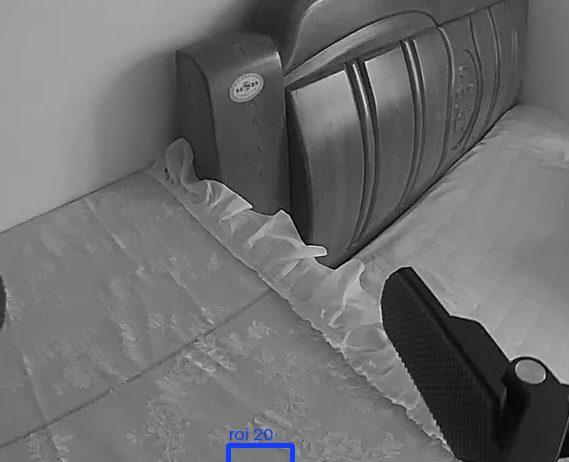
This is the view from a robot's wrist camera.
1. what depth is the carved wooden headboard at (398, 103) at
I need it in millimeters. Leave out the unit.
868
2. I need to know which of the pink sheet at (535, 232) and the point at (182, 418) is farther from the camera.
pink sheet at (535, 232)
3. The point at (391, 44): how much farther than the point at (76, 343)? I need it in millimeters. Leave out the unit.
362
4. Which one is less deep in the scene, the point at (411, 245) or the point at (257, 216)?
point at (257, 216)
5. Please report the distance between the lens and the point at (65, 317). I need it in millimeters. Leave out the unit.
477
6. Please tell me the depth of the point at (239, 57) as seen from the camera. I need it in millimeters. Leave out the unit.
590
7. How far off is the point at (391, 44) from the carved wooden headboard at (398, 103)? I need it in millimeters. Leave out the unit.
115
